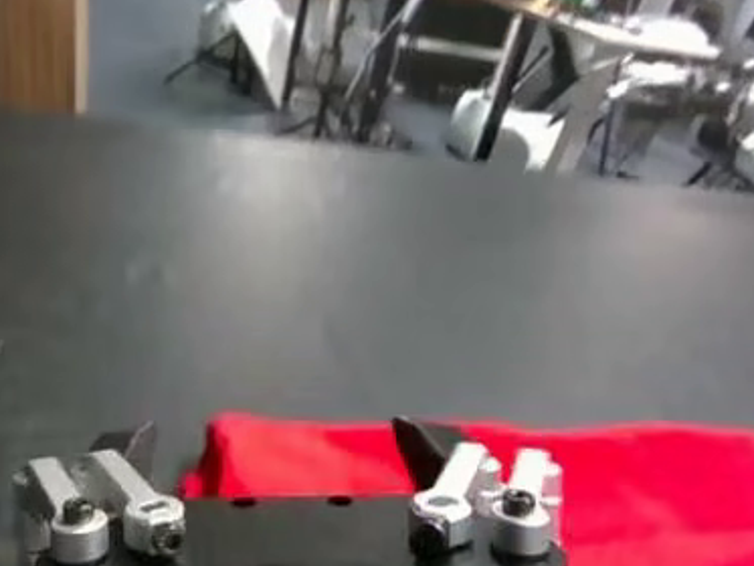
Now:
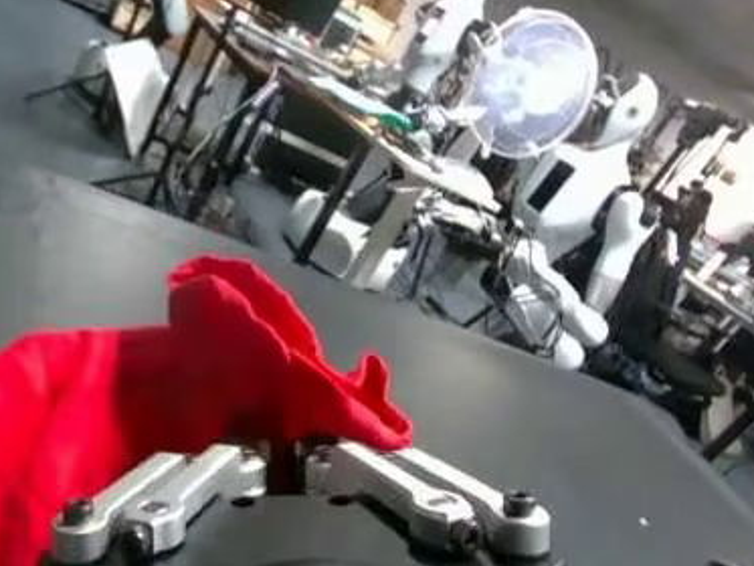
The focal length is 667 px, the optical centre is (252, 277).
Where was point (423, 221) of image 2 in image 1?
[615, 92]
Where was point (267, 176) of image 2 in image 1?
[412, 92]
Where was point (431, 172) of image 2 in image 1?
[629, 36]
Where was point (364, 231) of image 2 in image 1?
[547, 119]
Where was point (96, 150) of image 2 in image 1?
[242, 111]
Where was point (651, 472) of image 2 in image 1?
out of view
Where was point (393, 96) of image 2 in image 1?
out of view
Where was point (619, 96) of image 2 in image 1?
out of view
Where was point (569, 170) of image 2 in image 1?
out of view
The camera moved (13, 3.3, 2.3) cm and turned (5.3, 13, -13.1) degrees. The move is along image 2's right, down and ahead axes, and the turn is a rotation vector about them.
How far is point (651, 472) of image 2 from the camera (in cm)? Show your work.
In image 1: out of view, so can't triangulate
Estimated depth: about 65.4 cm
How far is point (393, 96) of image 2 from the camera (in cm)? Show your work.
In image 1: out of view, so can't triangulate
Estimated depth: about 292.5 cm
